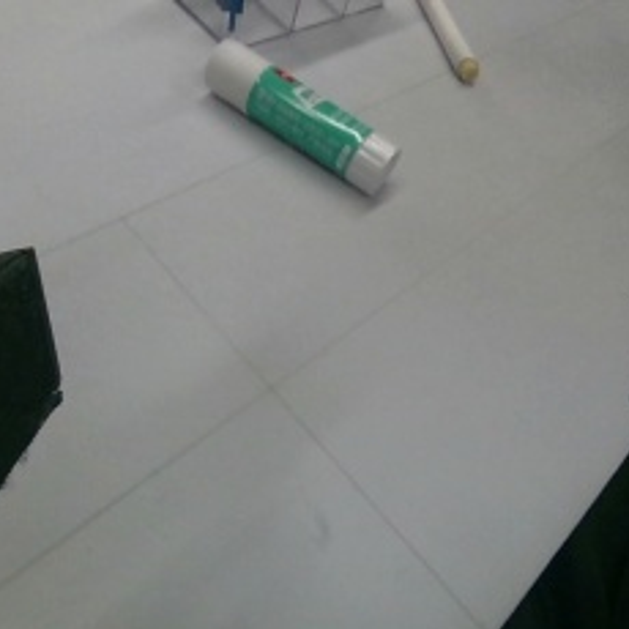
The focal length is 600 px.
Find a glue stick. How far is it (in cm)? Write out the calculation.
Location: (263, 91)
Edge pixels: (212, 58), (386, 172)
Size in pixels = sqrt((386 - 212)^2 + (172 - 58)^2) = 208 px
Actual size ≈ 9.6 cm
Depth = focal length * actual size / size in pixels = 600 * 9.6 / 208 = 27.7 cm
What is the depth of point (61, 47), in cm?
28.0
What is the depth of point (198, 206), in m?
0.25
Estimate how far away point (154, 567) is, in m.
0.17
